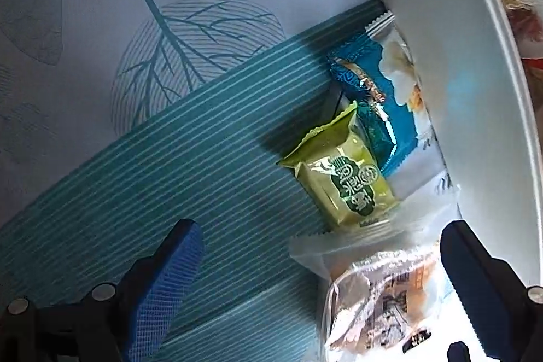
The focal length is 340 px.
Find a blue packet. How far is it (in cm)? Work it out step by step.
Position in the image: (373, 68)
Edges: (357, 35), (414, 149)
Apparent size = √((414 - 357)² + (149 - 35)²) = 127 px
Real size ≈ 7.2 cm
Depth = focal length × real size / apparent size = 340 × 7.2 / 127 = 19.3 cm
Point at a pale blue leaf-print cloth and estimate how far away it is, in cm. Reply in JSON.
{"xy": [103, 56], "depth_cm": 14.8}
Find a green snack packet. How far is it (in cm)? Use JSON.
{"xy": [334, 164], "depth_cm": 17.5}
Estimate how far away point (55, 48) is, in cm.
13.9
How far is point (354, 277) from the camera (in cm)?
16.9
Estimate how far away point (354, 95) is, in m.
0.177
